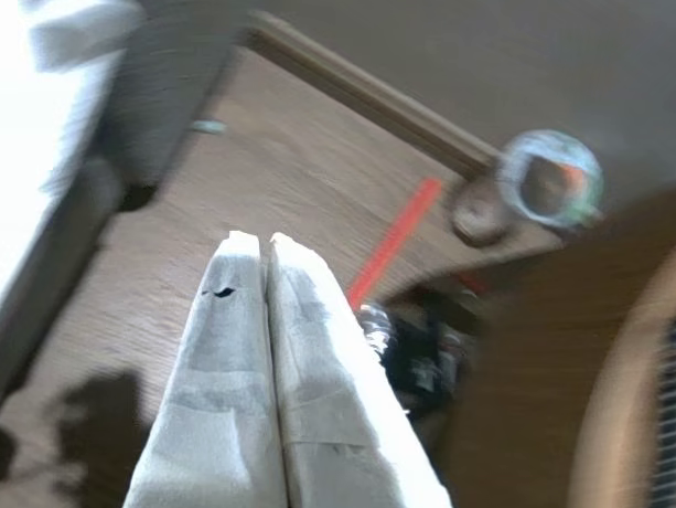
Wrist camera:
depth check: the spot at 615,46 vs the spot at 550,370, which is farther
Format: JSON
Answer: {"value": "spot at 615,46"}
Is the distance from the camera to the spot at 469,122 smaller than the distance from the camera to the spot at 653,314? Format: JSON
Answer: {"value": false}
Could you estimate how far the spot at 345,186 is from the camera, in mm? Format: JSON
Answer: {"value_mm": 965}
Along the viewing direction, how far away is the spot at 279,123, in mm? Format: JSON
Answer: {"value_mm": 956}
Is the spot at 68,362 less than 410 mm out from the lens? Format: JSON
Answer: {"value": false}
How far apart are the spot at 279,123 and the spot at 615,46 in real space, point to point, in mm? Format: JSON
Answer: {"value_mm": 423}
